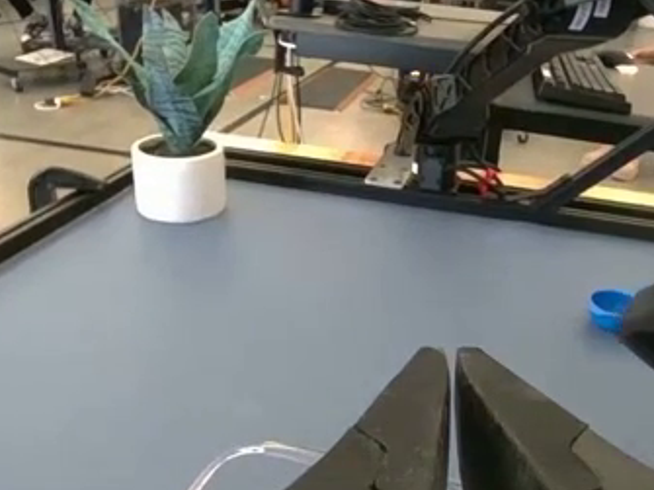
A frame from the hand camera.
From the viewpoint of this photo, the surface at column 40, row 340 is fifty-two centimetres away.
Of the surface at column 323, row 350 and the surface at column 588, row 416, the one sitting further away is the surface at column 323, row 350.
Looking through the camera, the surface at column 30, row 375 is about forty-eight centimetres away.
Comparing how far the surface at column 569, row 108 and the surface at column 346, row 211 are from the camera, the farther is the surface at column 569, row 108.
